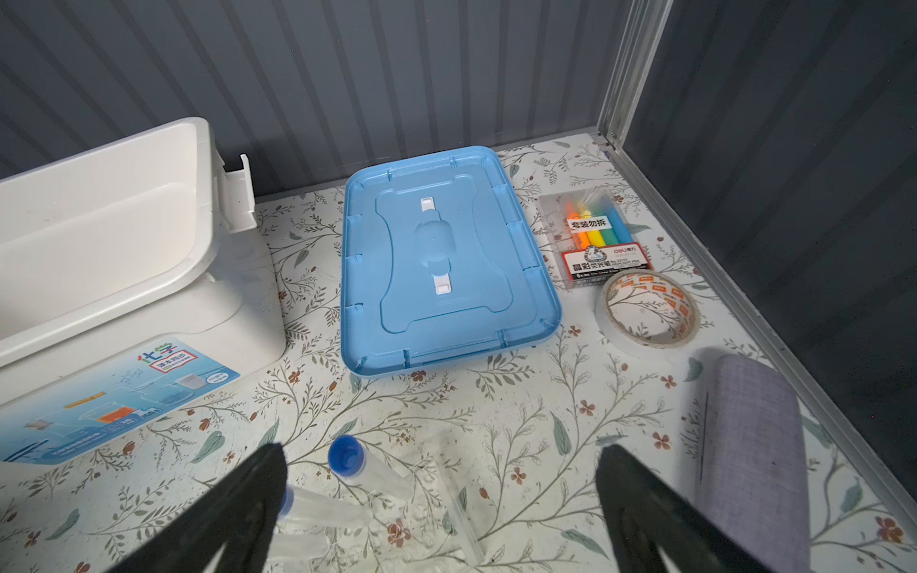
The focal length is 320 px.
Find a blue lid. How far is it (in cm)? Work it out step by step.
Pixel: (447, 287)
Endpoints: (342, 279), (534, 237)
Size in the image = sqrt((534 - 342)**2 + (279 - 237)**2) = 197 px
True size ~ 25.2 cm
Distance from the camera = focal length * true size / size in the image = 320 * 25.2 / 197 = 40.9 cm
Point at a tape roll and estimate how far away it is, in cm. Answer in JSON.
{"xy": [647, 315], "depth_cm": 34.7}
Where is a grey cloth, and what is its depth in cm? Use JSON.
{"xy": [752, 490], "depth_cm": 22.4}
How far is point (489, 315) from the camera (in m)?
0.36
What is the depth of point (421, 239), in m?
0.44
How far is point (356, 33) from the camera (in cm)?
42.2
